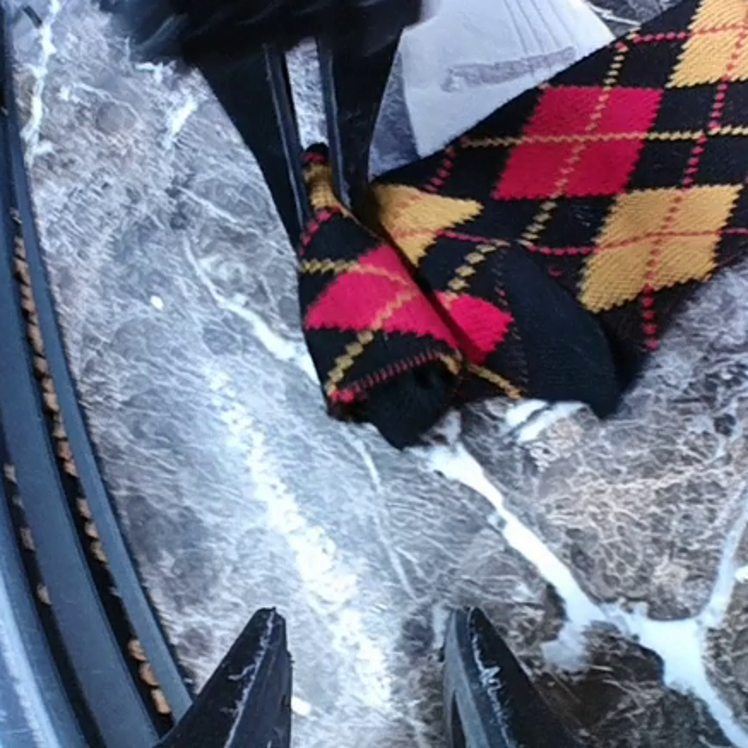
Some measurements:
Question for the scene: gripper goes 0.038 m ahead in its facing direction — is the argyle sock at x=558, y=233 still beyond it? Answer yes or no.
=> Yes.
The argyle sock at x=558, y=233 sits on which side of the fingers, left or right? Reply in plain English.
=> Right, judging by the image.
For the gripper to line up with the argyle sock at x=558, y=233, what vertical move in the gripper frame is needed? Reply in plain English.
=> Move 0.049 m up.
